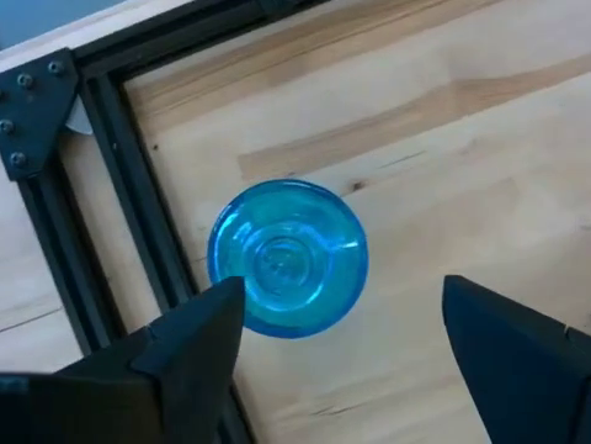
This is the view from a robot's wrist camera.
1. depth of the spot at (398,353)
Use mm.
246
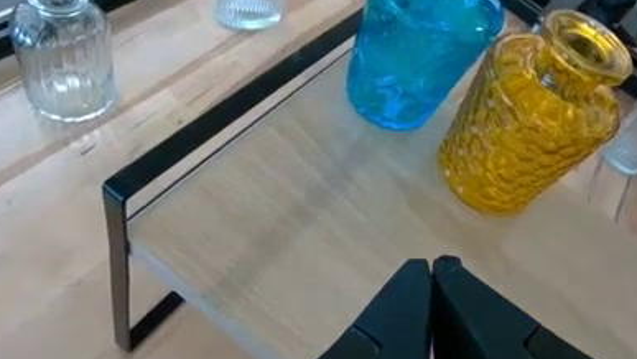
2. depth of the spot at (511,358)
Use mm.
62
